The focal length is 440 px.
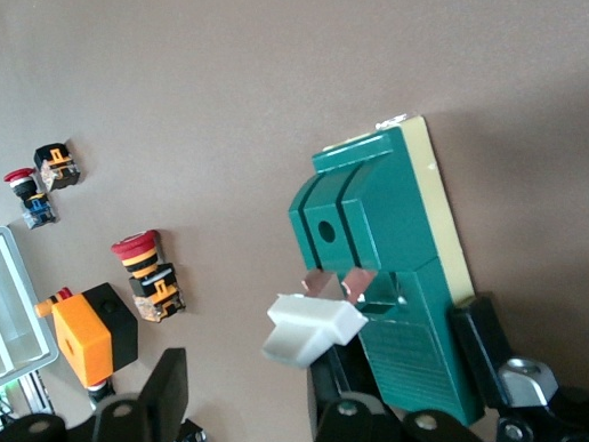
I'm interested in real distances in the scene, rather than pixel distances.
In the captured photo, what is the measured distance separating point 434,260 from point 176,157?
0.210 metres

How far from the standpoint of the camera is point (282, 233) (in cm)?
26.0

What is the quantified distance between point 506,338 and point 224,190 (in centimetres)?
18.3

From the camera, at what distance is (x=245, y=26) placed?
229mm

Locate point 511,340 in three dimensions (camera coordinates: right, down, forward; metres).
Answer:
(0.088, 0.048, 0.182)

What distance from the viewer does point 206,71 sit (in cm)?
26.3

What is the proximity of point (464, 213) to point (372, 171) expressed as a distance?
4.7 cm

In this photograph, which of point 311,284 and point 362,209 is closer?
point 362,209

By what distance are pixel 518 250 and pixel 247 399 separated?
26.3 centimetres

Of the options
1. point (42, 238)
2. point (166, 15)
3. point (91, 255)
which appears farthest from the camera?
point (42, 238)

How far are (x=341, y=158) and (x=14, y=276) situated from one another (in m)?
0.869

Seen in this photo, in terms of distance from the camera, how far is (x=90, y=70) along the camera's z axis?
1.212ft

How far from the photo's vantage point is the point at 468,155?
0.555 feet

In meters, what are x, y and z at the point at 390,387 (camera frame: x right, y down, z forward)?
(0.041, 0.072, 0.192)

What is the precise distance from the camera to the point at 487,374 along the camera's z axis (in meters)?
0.162

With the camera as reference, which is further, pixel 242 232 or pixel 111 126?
pixel 111 126

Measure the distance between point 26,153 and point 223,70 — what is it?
46.1 centimetres

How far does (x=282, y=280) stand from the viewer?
0.275 m

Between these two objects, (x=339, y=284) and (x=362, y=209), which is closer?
(x=362, y=209)

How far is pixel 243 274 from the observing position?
30.3cm

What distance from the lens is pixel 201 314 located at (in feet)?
1.204

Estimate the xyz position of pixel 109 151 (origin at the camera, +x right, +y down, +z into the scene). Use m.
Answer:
(-0.169, -0.064, 0.394)

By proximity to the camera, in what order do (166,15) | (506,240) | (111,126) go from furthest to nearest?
(111,126) > (166,15) > (506,240)
